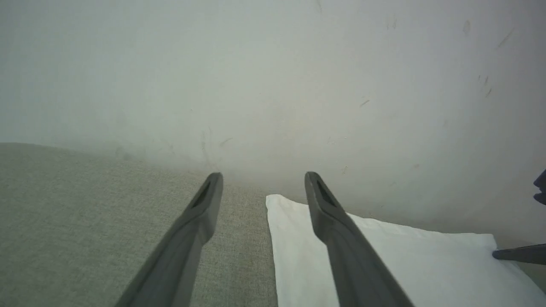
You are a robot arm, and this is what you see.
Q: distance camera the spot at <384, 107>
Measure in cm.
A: 31.7
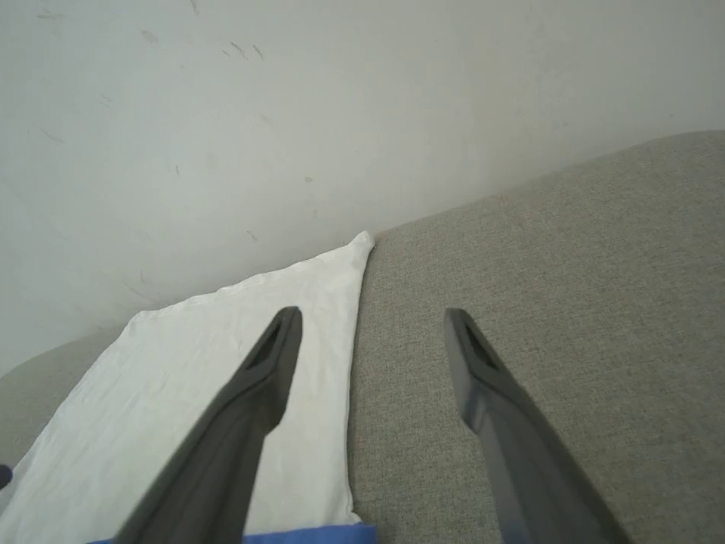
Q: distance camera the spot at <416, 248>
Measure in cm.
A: 34.9
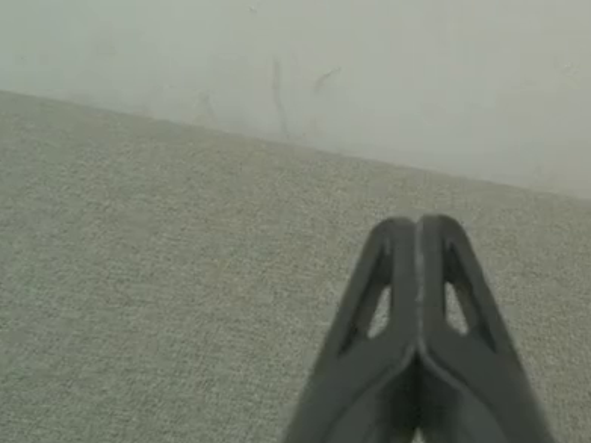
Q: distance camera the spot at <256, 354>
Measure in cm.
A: 28.5
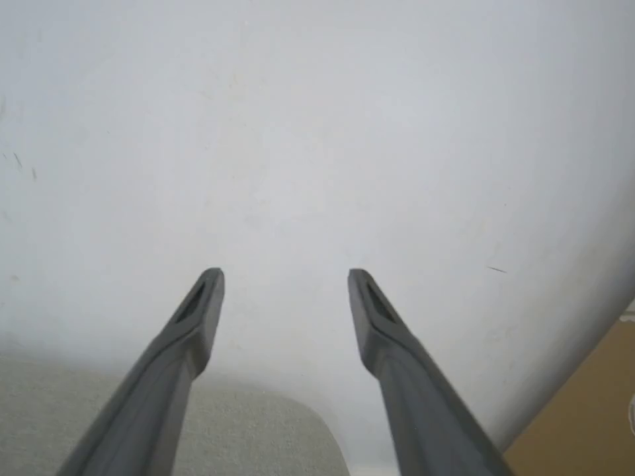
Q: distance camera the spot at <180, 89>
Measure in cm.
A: 36.0
